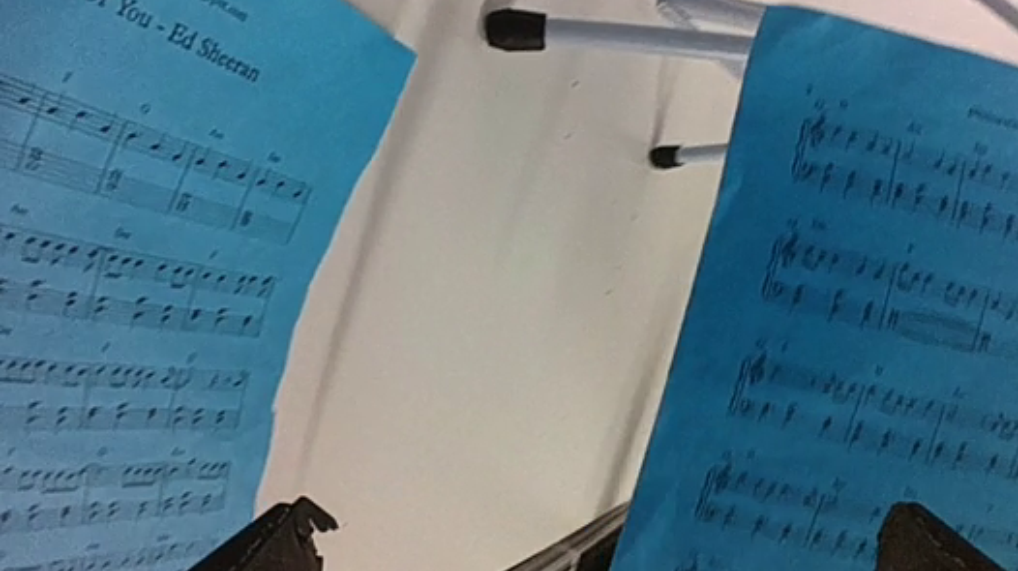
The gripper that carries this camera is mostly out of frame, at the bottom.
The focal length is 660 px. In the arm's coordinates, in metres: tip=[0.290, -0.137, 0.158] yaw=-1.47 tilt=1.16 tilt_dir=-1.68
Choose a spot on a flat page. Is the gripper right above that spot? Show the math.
Flat page: pixel (117, 302)
Spot straight below the gripper: (89, 268)
Offset right in the image ≈ 0.002 m
Offset up in the image ≈ -0.015 m
Image right, in the arm's axes = (cos(yaw), sin(yaw)) = (cos(-1.47), sin(-1.47)) = (0.101, -0.995)
Image up, in the arm's axes = (-sin(yaw), cos(yaw)) = (0.995, 0.101)
Move = offset right × image right + offset up × image up = 0.002 × (0.101, -0.995) + (-0.015) × (0.995, 0.101) = (-0.015, -0.004) m
Target = tip + move = (0.290, -0.137) + (-0.015, -0.004) = (0.275, -0.141) m
Distance to move = √((-0.015)² + (-0.004)²) = 0.016 m
Lined up (within 0.02 m)? 0.016 < 0.02, so yes
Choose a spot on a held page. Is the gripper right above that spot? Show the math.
Held page: pixel (929, 339)
Spot straight below the gripper: (89, 268)
Offset right in the image ≈ 0.115 m
Offset up in the image ≈ -0.043 m
Image right, in the arm's axes = (cos(yaw), sin(yaw)) = (cos(-1.47), sin(-1.47)) = (0.101, -0.995)
Image up, in the arm's axes = (-sin(yaw), cos(yaw)) = (0.995, 0.101)
Move = offset right × image right + offset up × image up = 0.115 × (0.101, -0.995) + (-0.043) × (0.995, 0.101) = (-0.031, -0.119) m
Target = tip + move = (0.290, -0.137) + (-0.031, -0.119) = (0.259, -0.256) m
Distance to move = √((-0.031)² + (-0.119)²) = 0.123 m
Lined up (within 0.02 m)? 0.123 ≥ 0.02, so no
